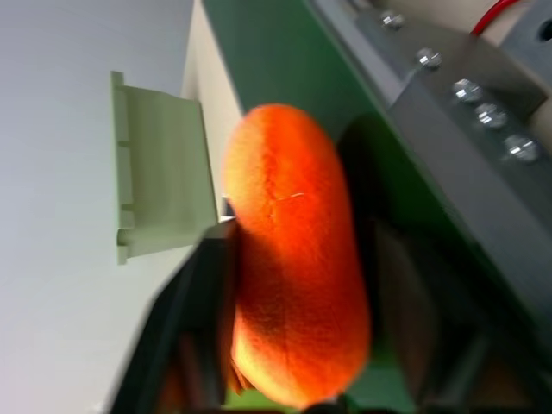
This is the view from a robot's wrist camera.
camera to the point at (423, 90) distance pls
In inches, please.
~3.4 in

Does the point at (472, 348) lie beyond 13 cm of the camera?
Nope

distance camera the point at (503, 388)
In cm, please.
~6.3 cm

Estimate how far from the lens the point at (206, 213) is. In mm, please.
~496 mm

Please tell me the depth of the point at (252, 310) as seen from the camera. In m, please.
~0.088 m

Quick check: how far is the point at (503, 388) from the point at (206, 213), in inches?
~18.0 in

